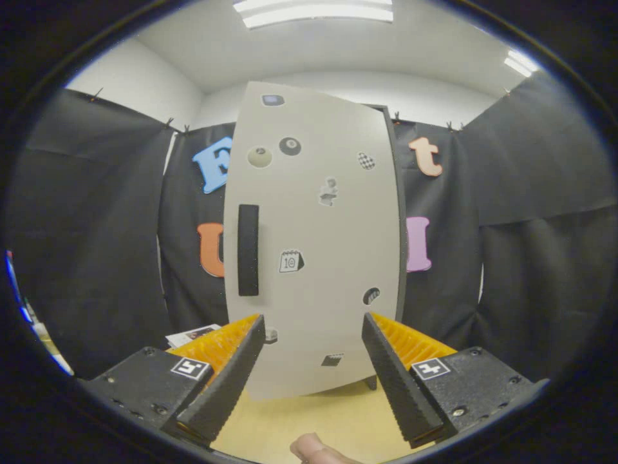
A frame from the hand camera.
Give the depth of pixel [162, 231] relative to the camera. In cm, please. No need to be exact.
Approx. 96 centimeters.
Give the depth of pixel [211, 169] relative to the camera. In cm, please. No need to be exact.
Approx. 102 centimeters.
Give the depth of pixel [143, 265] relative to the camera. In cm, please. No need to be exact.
Approx. 83 centimeters.
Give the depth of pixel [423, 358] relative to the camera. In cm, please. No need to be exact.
Approx. 8 centimeters.
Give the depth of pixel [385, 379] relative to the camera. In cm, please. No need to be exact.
Approx. 8 centimeters.
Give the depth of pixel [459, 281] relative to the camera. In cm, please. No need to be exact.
Approx. 87 centimeters.
